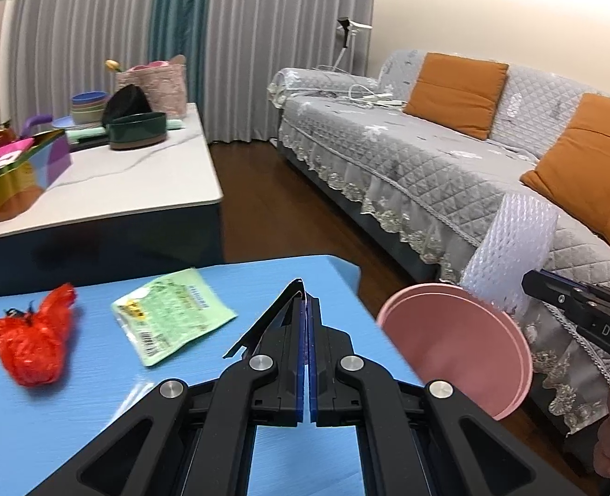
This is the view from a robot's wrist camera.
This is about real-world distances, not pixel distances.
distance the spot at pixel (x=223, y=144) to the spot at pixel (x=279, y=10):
3.8 feet.
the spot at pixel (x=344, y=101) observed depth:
4.8 feet.
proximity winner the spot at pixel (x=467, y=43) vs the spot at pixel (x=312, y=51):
The spot at pixel (x=467, y=43).
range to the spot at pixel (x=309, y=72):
5.0 feet.
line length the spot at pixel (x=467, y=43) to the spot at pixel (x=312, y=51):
4.1 feet.
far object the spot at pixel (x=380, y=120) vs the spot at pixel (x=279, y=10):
The spot at pixel (x=279, y=10).
